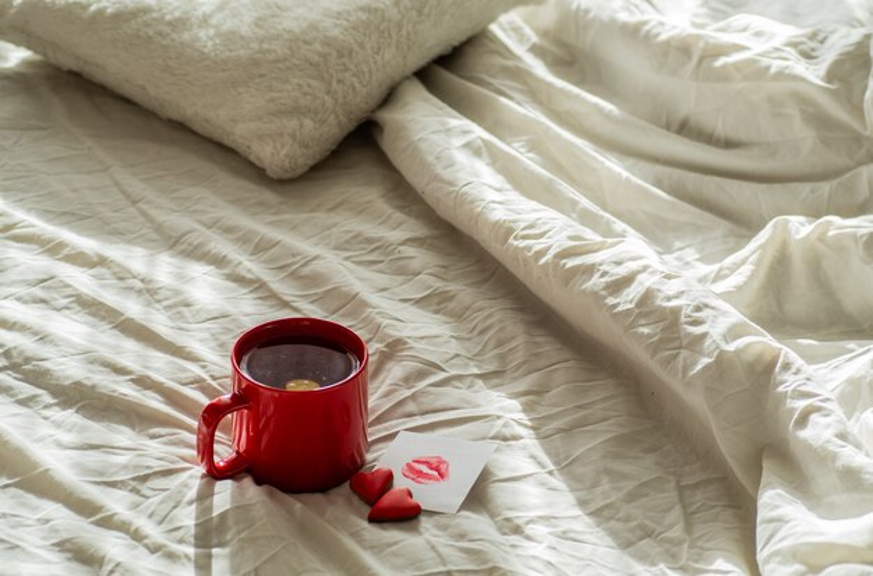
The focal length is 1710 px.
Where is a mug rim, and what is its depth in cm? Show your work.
Location: (297, 320)
Opposite edges: (230, 350), (368, 350)
Apparent size = 368 − 230 = 138 px
True size ≈ 8.6 cm
Depth = focal length × true size / apparent size = 1710 × 8.6 / 138 = 106.6 cm
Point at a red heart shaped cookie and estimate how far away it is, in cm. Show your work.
Location: (395, 506)
Opposite edges: (367, 516), (417, 502)
Apparent size = √((417 − 367)² + (516 − 502)²) = 52 px
True size ≈ 3.2 cm
Depth = focal length × true size / apparent size = 1710 × 3.2 / 52 = 105.2 cm
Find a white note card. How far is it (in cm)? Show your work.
Location: (437, 467)
Opposite edges: (378, 462), (480, 472)
Apparent size = √((480 − 378)² + (472 − 462)²) = 102 px
True size ≈ 6.5 cm
Depth = focal length × true size / apparent size = 1710 × 6.5 / 102 = 109.0 cm
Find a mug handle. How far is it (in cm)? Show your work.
Location: (208, 437)
Opposite edges: (216, 479), (221, 396)
Apparent size = √((221 − 216)² + (479 − 396)²) = 83 px
True size ≈ 5.0 cm
Depth = focal length × true size / apparent size = 1710 × 5.0 / 83 = 103.0 cm
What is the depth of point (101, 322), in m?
1.207
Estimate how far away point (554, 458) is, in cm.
109.5
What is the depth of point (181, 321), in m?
1.217
